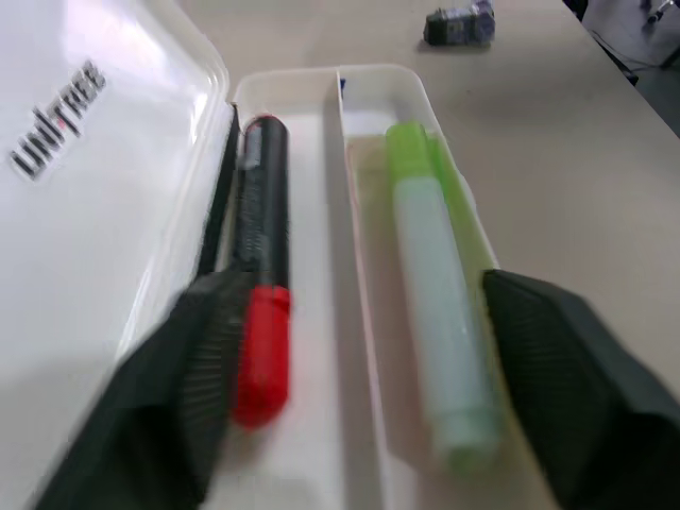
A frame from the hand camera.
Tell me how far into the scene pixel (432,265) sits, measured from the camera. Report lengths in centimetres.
about 11.7cm

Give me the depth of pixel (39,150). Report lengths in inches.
about 4.1in

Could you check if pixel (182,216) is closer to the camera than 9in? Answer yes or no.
yes

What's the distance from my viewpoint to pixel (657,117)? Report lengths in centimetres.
about 20.6cm

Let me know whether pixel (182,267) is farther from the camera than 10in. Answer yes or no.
no

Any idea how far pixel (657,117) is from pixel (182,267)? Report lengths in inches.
about 9.2in

